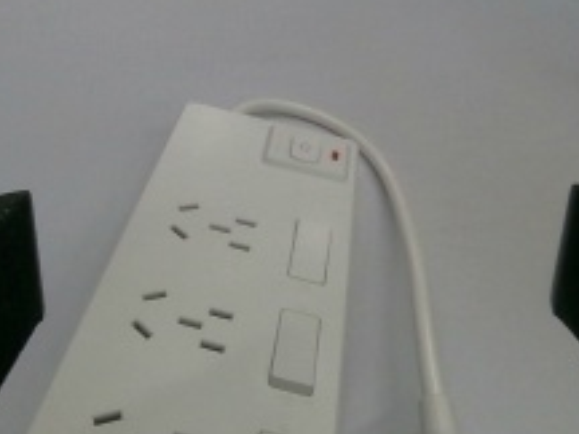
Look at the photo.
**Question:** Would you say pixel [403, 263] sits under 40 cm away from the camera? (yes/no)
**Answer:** yes

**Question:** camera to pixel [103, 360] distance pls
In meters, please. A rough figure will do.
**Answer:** I'd estimate 0.18 m.

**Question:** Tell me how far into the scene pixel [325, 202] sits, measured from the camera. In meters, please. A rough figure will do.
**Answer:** 0.25 m from the camera.

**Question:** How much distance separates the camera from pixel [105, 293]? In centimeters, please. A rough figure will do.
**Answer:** The depth is 19 cm.

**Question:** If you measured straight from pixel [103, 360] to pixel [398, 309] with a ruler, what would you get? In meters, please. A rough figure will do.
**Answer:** Approximately 0.12 m.

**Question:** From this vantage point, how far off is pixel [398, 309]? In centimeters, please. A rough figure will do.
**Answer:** About 25 cm.

